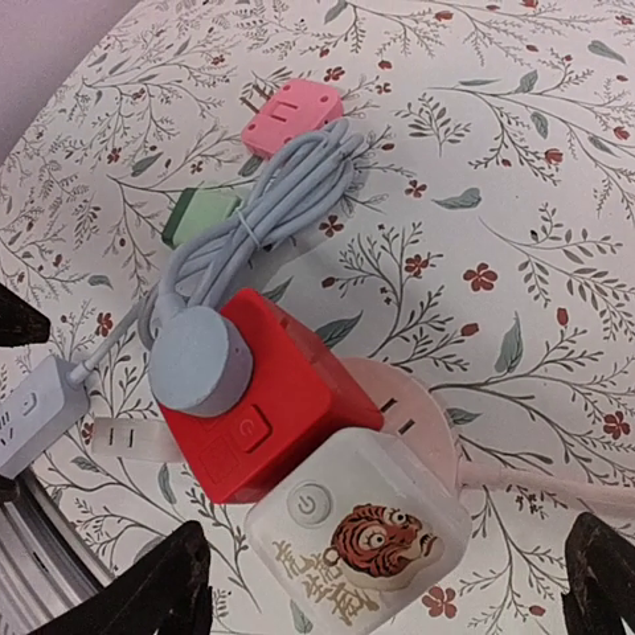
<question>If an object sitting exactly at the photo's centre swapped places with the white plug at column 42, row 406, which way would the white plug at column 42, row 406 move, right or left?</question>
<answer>right</answer>
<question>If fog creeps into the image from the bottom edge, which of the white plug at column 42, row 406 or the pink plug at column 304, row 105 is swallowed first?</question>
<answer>the white plug</answer>
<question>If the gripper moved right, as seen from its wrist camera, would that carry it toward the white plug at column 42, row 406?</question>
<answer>no</answer>
